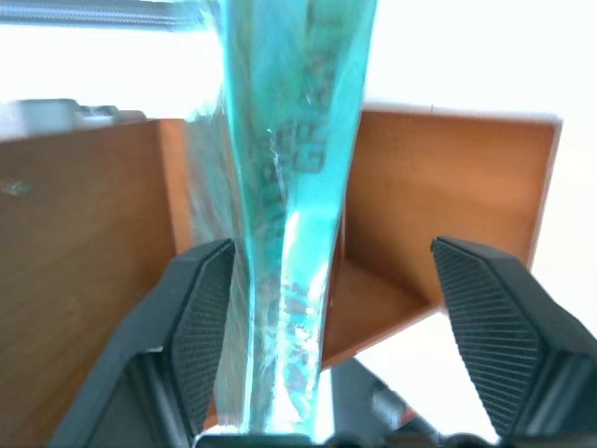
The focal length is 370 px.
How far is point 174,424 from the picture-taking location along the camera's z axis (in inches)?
2.59

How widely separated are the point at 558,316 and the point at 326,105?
0.066 meters

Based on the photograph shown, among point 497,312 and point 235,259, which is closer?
point 497,312

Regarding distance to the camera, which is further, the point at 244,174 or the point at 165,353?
the point at 244,174

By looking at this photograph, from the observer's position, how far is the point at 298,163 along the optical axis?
0.094 metres

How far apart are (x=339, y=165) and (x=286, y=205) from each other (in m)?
0.017

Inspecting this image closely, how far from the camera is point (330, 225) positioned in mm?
102

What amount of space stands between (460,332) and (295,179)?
0.184 feet

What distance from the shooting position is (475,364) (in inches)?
3.23

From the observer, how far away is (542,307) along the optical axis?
67mm

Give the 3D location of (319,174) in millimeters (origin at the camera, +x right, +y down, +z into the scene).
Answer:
(5, -13, 96)

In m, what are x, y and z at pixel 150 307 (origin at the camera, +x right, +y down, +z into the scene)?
(-0.028, 0.015, 0.069)

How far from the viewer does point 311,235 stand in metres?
0.101

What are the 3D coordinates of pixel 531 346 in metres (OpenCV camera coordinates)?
(0.041, 0.022, 0.065)

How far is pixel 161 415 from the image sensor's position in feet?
0.211

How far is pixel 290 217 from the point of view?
0.324 ft

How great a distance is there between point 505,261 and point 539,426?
0.032 metres

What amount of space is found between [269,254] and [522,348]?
62 mm

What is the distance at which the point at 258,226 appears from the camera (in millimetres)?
97

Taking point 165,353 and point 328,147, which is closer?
point 165,353

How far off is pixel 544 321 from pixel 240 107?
0.251 feet
